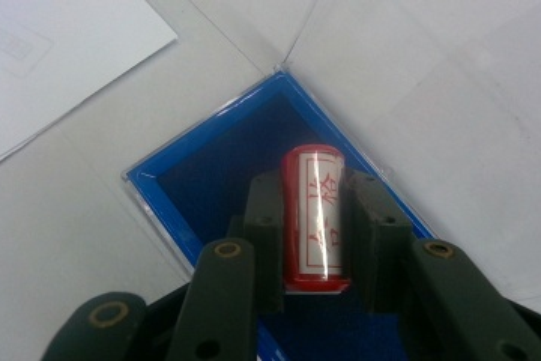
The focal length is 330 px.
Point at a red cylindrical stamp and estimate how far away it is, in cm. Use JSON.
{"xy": [313, 161], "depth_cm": 9.3}
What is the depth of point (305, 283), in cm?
8.5
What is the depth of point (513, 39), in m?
0.187
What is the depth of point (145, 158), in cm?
13.1
